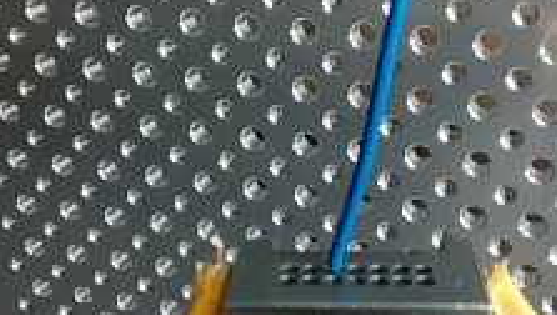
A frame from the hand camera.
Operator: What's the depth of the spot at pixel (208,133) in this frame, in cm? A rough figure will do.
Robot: 28
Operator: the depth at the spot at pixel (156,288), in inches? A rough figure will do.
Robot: 12
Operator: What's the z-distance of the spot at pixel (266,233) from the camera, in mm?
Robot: 288
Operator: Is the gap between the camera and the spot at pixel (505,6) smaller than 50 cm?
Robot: Yes
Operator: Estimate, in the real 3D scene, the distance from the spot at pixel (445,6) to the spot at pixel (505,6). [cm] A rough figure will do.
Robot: 2
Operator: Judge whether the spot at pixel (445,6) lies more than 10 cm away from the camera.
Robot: Yes
